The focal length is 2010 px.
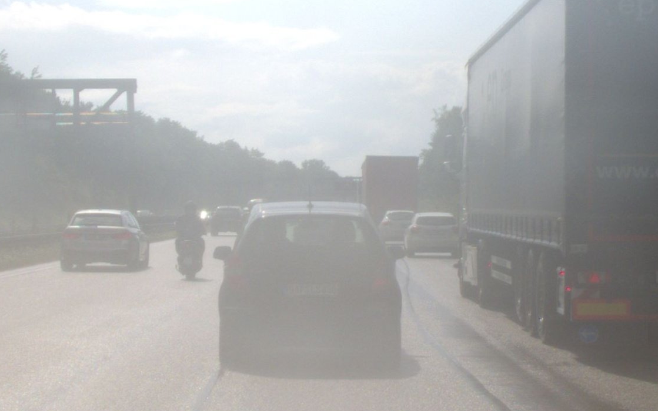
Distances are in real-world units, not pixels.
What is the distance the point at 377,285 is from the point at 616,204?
260 cm

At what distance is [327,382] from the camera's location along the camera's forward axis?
18015 mm

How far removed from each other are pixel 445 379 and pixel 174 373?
244cm

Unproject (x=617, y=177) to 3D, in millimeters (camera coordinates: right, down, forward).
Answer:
(2765, -267, 19333)

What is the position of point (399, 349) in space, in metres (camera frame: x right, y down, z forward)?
(0.66, 1.33, 18.67)

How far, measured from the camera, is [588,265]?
19613mm

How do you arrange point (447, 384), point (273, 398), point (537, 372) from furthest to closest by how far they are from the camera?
point (537, 372)
point (447, 384)
point (273, 398)

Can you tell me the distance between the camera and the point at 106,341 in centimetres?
2251

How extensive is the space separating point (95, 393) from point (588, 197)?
219 inches

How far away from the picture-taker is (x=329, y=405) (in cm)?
1538

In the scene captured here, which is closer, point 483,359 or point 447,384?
point 447,384

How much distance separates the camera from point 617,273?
19399 mm

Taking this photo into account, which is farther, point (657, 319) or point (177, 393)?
point (657, 319)

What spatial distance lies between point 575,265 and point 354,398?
14.2 feet

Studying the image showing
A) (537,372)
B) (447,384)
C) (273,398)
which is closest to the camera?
(273,398)

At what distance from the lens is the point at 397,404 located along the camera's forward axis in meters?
15.3

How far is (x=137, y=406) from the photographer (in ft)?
49.8

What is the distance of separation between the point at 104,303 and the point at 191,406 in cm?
1505

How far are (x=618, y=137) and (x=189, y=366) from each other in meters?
4.57

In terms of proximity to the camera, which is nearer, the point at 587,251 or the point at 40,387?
the point at 40,387

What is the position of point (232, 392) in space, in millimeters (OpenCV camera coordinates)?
(-783, 1508, 16310)

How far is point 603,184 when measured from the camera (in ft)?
63.0

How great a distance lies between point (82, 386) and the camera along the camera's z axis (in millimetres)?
16510
